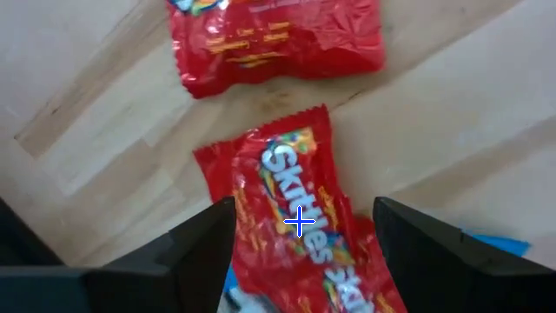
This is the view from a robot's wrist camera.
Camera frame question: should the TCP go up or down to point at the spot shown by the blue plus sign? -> down
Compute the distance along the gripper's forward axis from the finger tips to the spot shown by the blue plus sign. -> 0.011 m
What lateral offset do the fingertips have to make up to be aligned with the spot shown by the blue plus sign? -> left: 0.002 m
